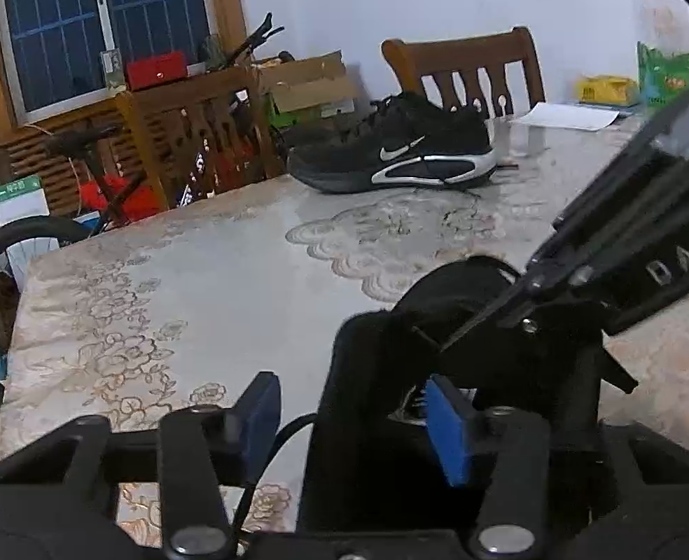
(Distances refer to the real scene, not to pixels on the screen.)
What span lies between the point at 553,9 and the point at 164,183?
1114mm

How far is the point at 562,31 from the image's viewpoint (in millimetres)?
1184

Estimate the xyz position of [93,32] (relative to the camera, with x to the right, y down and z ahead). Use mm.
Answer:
(-1211, -1174, 2095)

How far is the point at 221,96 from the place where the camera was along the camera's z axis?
1.330 m

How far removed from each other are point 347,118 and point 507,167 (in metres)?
1.440

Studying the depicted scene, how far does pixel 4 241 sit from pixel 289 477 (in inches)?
59.66

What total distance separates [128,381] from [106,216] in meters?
1.347

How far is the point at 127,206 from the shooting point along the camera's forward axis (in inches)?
67.23

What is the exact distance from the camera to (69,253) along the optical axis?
691mm

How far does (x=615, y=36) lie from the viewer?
1057 mm

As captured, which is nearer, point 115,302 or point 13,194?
point 115,302

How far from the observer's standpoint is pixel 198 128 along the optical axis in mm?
1328

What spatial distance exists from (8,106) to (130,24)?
2.333 ft

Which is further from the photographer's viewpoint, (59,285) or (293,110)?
(293,110)

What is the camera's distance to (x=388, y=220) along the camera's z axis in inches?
23.62

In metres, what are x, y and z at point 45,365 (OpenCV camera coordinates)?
(-0.272, 0.080, 0.416)

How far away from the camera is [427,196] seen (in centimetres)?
65.3

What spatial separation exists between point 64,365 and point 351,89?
72.50 inches

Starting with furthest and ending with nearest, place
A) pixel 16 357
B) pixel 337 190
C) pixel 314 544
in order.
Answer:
1. pixel 337 190
2. pixel 16 357
3. pixel 314 544

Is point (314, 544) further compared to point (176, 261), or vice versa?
point (176, 261)

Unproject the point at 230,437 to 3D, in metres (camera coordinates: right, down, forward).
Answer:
(-0.023, 0.032, 0.102)

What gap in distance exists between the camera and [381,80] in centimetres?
194.5

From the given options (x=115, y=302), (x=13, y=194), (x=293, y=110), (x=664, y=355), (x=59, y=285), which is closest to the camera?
(x=664, y=355)
